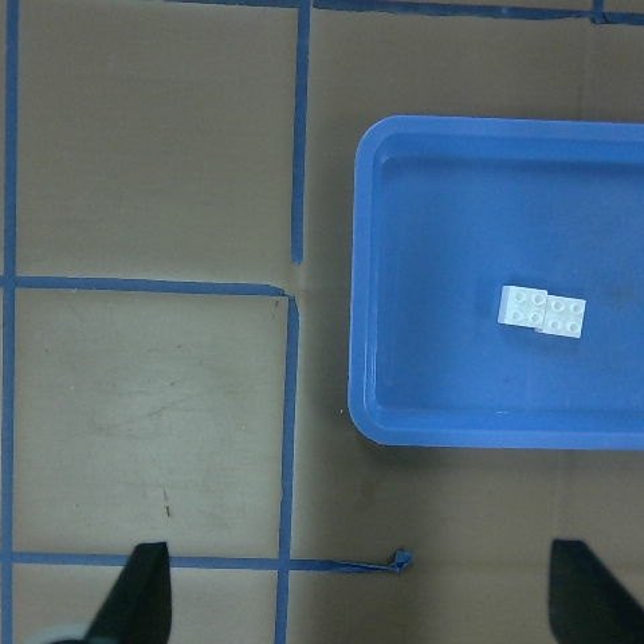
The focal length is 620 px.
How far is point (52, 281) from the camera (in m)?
0.530
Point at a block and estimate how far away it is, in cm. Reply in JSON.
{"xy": [521, 307], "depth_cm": 51.8}
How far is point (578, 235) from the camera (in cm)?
53.6
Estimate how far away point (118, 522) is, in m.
0.543
